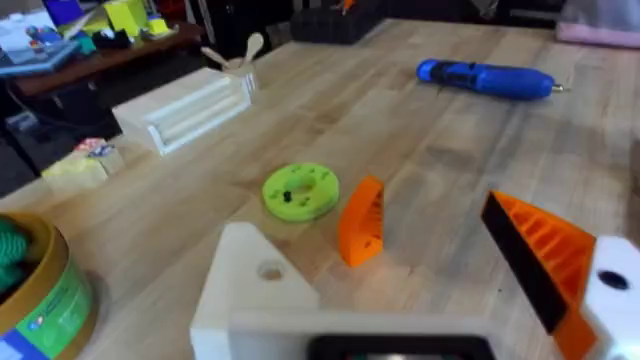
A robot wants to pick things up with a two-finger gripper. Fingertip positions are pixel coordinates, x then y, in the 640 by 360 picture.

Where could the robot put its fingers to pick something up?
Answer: [[322, 208], [405, 212]]

